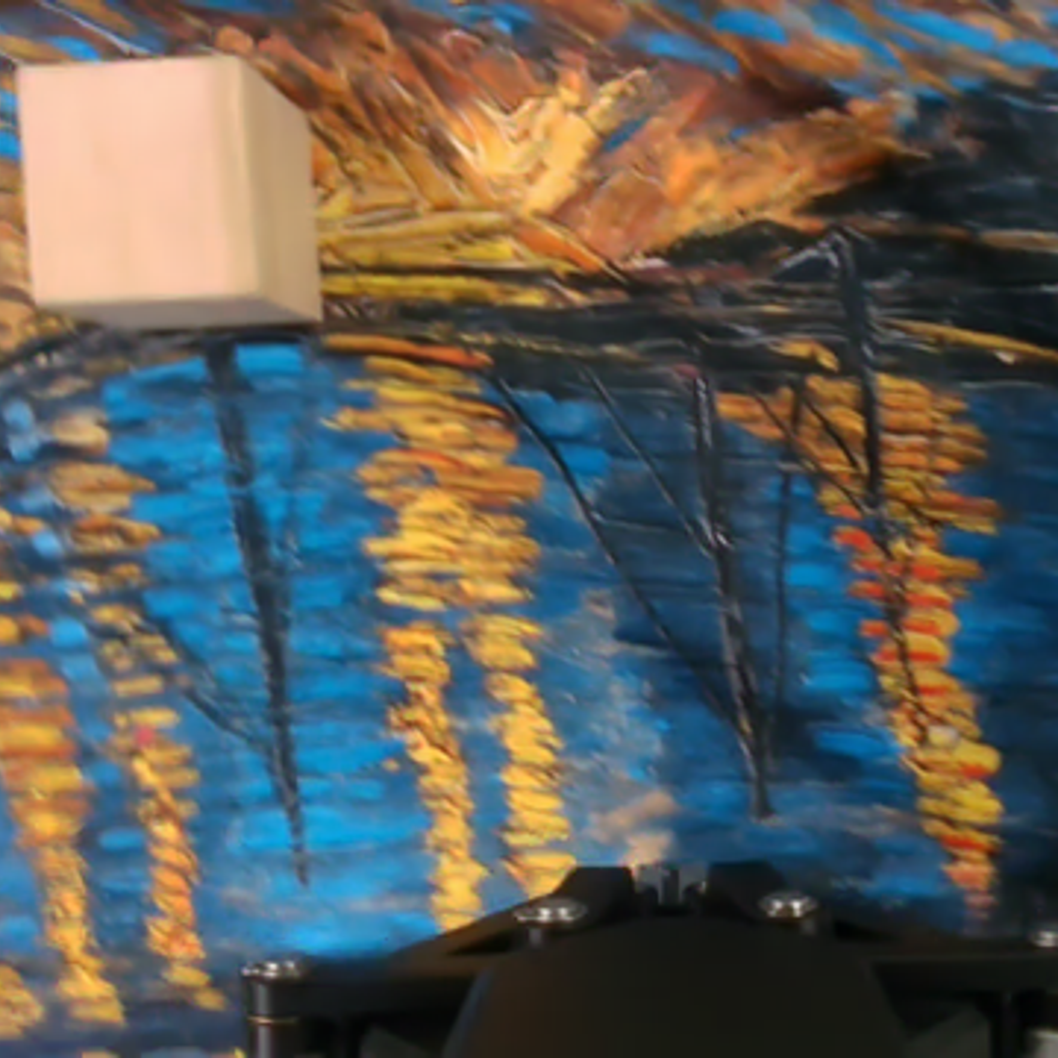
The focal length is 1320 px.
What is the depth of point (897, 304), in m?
0.404
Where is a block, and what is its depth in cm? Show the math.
Location: (171, 195)
Edge pixels: (25, 201), (313, 186)
Apparent size = √((313 - 25)² + (201 - 186)²) = 288 px
Actual size ≈ 7.8 cm
Distance from the camera = focal length · actual size / apparent size = 1320 · 7.8 / 288 = 35.8 cm
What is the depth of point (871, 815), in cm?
41.2
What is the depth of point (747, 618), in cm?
40.9
